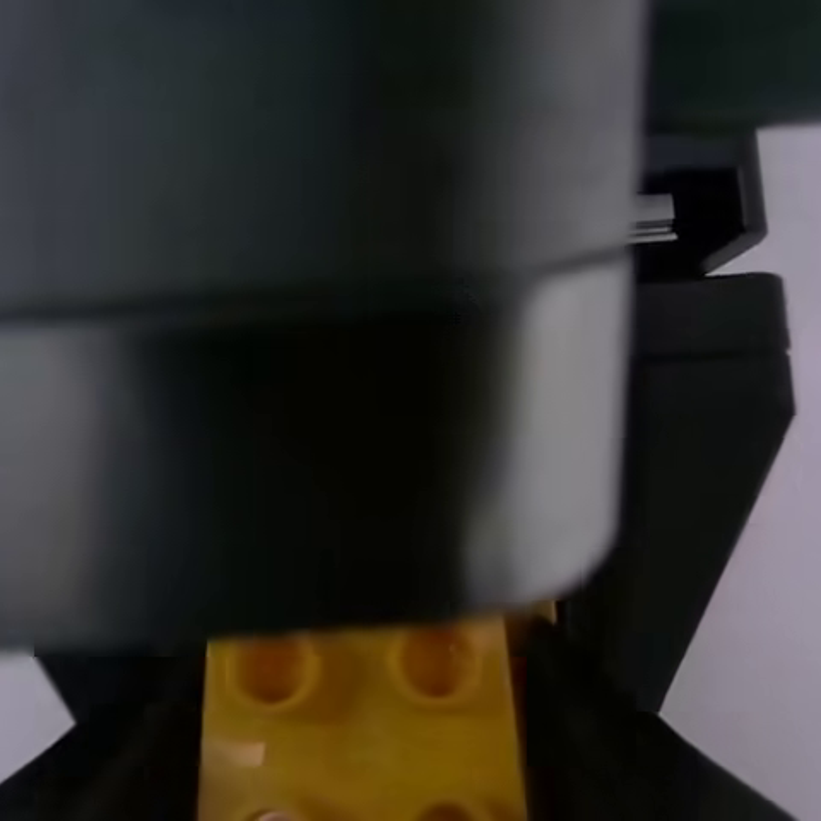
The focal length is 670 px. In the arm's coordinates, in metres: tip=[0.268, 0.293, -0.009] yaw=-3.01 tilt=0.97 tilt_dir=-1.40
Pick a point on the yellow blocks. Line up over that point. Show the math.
Yellow blocks: pixel (363, 726)
Where the gripper would land: (369, 664)
Error right in the picture ~ 0.001 m
Error up in the picture ~ -0.009 m
Picture right, in the arm's axes = (cos(yaw), sin(yaw)) = (cos(-3.01), sin(-3.01)) = (-0.991, -0.131)
Picture up, in the arm's axes = (-sin(yaw), cos(yaw)) = (0.131, -0.991)
Move = error right * picture right + error up * picture up = 0.001 * (-0.991, -0.131) + (-0.009) * (0.131, -0.991) = (-0.002, 0.009) m
Goal = tip + move = (0.268, 0.293) + (-0.002, 0.009) = (0.266, 0.302) m
Distance to move = sqrt((-0.002)**2 + 0.009**2) = 0.009 m
Already lined up (within 0.02 m)? 0.009 < 0.02, so yes
